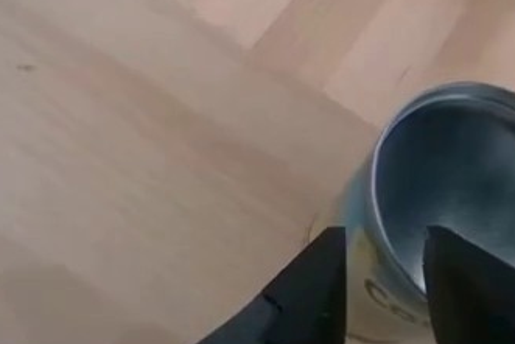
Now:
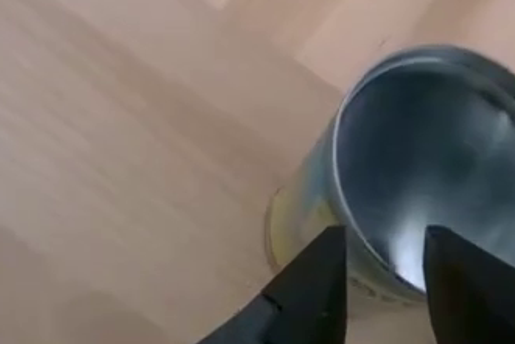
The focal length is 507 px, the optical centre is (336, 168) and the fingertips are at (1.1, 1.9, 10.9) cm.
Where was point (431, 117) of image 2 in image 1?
[461, 149]
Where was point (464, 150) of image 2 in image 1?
[493, 178]
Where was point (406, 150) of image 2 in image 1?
[439, 181]
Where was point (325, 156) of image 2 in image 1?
[364, 191]
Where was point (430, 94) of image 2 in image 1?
[460, 127]
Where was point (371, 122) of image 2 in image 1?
[405, 156]
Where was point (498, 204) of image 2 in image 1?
out of view
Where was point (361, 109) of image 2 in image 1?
[395, 145]
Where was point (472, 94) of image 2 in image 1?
[500, 126]
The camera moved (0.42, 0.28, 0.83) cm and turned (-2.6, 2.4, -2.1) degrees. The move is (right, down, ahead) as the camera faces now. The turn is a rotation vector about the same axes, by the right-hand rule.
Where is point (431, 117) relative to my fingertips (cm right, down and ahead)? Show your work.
Match in image 1: (461, 149)
Lens distortion: small
Corrected for the turn = (461, 149) rotated by (2.6, -2.4, 2.1) degrees = (440, 130)
Parallax in y = 130 - 117 = 13 px
Pixels from centre = 130 - 168 = -38 px
Depth = (focal length * move down - pixels from centre * move ahead) / parallax = (507 * 0.28 - (-38) * 0.83) / 13 = (141.96 - (-31.54)) / 13 = 173.5 / 13 = 13.3 cm
Right of the camera = (x - centre x) * depth / focal length = (431 - 336) * 13.3 / 507 = 2.5 cm
Down from the camera = (y - centre y) * depth / focal length = (117 - 168) * 13.3 / 507 = -1.3 cm
From the fingertips = (right, down, depth) - fingertips = (2.5, -1.3, 13.3) - (1.1, 1.9, 10.9) = (1.4, -3.2, 2.4) cm
Between the fingers? no
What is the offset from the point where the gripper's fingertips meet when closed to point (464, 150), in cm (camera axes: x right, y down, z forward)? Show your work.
Match in image 1: (493, 178)
Lens distortion: small, but the shift is too small to rely on once the turn is undone
Estimated depth ≈ 13.8 cm
Right of the camera = (x - centre x) * depth / focal length = (464 - 336) * 13.8 / 507 = 3.5 cm
Down from the camera = (y - centre y) * depth / focal length = (150 - 168) * 13.8 / 507 = -0.5 cm
From the fingertips = (right, down, depth) - fingertips = (3.5, -0.5, 13.8) - (1.1, 1.9, 10.9) = (2.4, -2.4, 2.9) cm
Between the fingers? no
